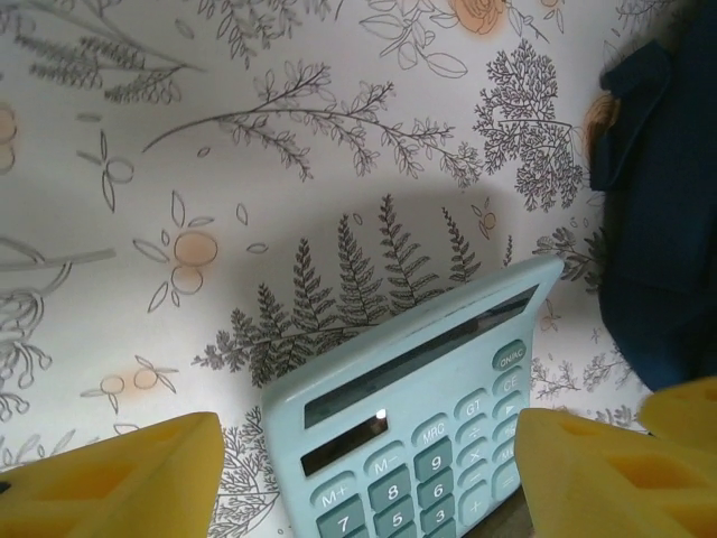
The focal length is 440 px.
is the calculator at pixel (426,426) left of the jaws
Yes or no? No.
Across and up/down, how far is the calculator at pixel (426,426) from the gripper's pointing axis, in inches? 0.9 in to the right; 2.1 in down.
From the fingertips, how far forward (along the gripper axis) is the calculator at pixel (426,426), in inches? 2.1 in.
